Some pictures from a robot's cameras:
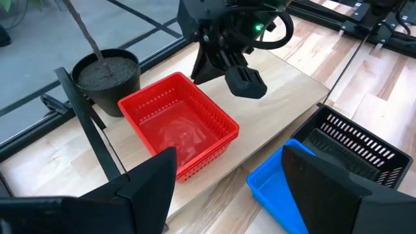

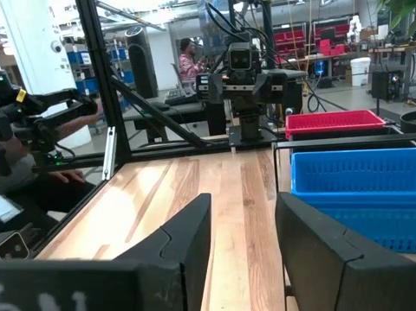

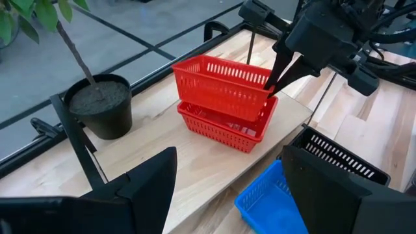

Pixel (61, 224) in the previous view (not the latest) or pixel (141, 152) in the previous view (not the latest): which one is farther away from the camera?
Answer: Pixel (141, 152) in the previous view (not the latest) is more distant.
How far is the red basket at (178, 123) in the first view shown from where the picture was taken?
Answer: It's 35.9 cm away.
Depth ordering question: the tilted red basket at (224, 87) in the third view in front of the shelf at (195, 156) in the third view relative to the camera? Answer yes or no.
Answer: Yes.
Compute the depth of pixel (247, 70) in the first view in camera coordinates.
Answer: Depth: 26.2 cm.
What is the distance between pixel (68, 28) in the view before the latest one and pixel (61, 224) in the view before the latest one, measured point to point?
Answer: Estimated: 371.4 cm.
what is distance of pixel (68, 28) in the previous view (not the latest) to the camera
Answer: Pixel (68, 28) in the previous view (not the latest) sits about 349.2 cm away.
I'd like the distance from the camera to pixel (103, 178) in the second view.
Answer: I'd estimate 72.3 cm.
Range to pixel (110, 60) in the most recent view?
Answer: Its depth is about 206.7 cm.
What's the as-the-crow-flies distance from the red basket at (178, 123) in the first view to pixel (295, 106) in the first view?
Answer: Looks like 23.0 cm.
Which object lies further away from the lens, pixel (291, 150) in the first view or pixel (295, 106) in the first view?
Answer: Pixel (295, 106) in the first view, I'd say.
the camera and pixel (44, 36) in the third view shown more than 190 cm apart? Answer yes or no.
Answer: Yes.
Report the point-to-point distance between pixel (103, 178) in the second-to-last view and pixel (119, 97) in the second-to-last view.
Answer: Close to 22.8 cm.
